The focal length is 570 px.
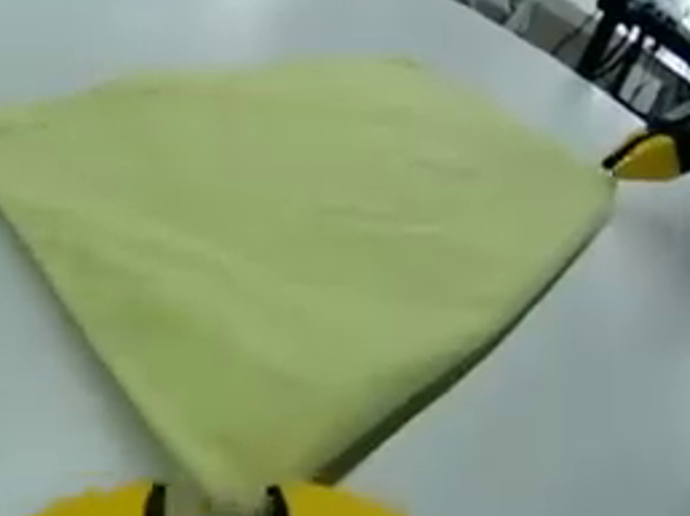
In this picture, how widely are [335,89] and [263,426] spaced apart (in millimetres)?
260

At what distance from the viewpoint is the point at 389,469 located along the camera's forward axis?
6.66 inches

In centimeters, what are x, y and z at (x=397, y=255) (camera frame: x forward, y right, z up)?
(24.7, 2.3, 0.1)

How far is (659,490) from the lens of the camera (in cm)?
20.5

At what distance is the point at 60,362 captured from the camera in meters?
0.154

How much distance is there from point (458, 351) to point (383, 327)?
3.3 centimetres

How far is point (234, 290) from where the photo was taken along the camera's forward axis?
0.189 meters

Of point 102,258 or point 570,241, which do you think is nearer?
point 102,258

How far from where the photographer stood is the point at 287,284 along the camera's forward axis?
0.201 metres

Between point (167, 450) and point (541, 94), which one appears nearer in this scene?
point (167, 450)

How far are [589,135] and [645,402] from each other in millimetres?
352

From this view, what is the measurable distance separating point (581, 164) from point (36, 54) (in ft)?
1.333

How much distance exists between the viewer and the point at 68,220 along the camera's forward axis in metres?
0.190

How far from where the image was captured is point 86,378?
0.155m

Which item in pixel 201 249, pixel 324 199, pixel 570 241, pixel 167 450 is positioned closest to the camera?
pixel 167 450

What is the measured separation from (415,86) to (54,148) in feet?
0.910

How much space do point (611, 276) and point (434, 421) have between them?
18.8 cm

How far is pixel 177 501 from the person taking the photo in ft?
0.447

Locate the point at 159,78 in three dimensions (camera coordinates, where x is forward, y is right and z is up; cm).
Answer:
(30.0, -10.3, 10.3)

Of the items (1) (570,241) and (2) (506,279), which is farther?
(1) (570,241)

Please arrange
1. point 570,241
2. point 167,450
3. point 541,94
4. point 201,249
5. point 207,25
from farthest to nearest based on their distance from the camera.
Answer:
point 541,94
point 207,25
point 570,241
point 201,249
point 167,450

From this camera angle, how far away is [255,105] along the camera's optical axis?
0.308 meters

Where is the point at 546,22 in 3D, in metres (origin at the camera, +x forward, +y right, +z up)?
(2.360, 0.986, 1.055)
